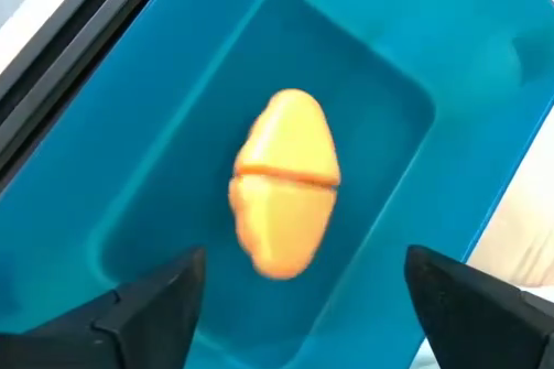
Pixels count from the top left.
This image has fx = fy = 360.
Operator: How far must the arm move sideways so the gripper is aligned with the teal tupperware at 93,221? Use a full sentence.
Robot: The off-center distance of the teal tupperware at 93,221 from the gripper centerline is 9.2 cm to the left.
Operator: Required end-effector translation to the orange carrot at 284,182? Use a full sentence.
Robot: Expressed in the hand's own frame, the displacement to the orange carrot at 284,182 is 0.9 cm to the left, 1.6 cm up and 3.3 cm forward.
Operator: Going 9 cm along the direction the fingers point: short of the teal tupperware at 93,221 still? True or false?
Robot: False
